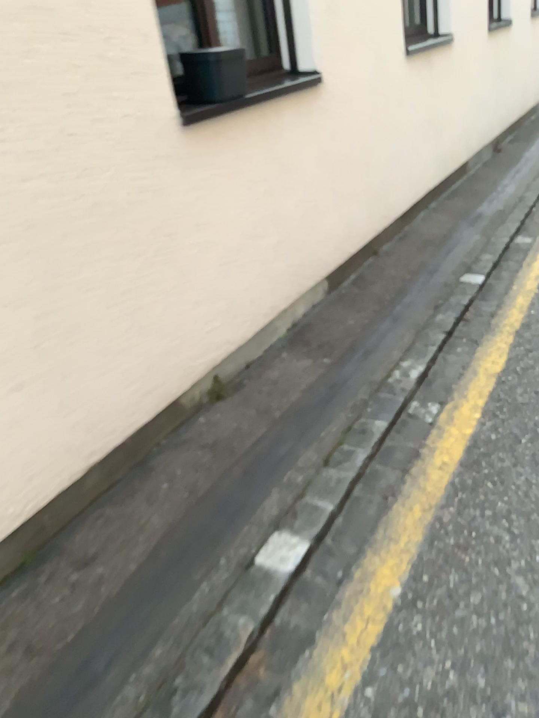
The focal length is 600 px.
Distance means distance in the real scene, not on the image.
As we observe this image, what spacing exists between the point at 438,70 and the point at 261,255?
10.0ft

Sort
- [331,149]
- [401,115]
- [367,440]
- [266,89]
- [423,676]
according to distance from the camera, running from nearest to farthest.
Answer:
[423,676], [367,440], [266,89], [331,149], [401,115]

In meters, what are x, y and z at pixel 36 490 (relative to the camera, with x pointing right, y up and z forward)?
(-0.69, -0.42, 1.80)

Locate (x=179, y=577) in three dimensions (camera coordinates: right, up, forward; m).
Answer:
(-0.25, -0.64, 1.69)

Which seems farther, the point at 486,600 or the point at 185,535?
the point at 185,535

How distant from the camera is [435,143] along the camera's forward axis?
4.96m

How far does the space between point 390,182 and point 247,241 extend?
1873 millimetres

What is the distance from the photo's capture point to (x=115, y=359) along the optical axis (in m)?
2.04

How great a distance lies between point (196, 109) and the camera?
231 cm

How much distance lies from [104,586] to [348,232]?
2.56 meters

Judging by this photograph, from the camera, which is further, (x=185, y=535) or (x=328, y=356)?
(x=328, y=356)

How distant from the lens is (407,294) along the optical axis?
3342 millimetres

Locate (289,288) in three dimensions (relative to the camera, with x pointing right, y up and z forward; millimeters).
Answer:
(107, 317, 3064)

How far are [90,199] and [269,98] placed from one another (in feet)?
3.98

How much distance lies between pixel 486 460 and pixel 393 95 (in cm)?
287

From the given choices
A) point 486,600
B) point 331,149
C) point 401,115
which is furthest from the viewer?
point 401,115

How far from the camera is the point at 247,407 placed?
2455 mm

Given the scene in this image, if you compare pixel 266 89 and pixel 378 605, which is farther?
pixel 266 89

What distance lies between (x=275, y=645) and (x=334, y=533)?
414mm

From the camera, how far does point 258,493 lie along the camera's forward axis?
78.1 inches

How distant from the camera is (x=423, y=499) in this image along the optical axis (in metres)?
1.90

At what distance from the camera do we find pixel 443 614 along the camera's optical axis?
150 cm

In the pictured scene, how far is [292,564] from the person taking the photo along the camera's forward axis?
171 centimetres
